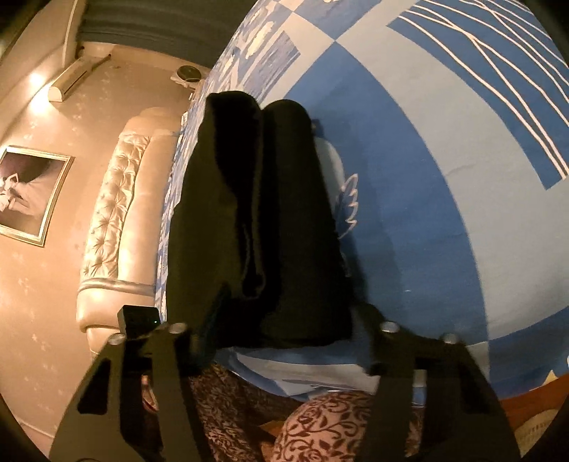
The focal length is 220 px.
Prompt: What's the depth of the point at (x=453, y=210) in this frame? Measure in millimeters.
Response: 72 millimeters.

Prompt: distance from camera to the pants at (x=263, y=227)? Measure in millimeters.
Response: 121 millimeters.

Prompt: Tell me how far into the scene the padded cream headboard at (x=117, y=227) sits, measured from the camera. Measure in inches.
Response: 44.3 inches.

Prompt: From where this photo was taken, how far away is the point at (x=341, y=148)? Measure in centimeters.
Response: 13.1 centimeters.

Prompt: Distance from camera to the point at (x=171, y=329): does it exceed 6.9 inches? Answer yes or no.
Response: No.

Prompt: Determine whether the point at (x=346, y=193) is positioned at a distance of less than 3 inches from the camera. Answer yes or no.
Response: No.

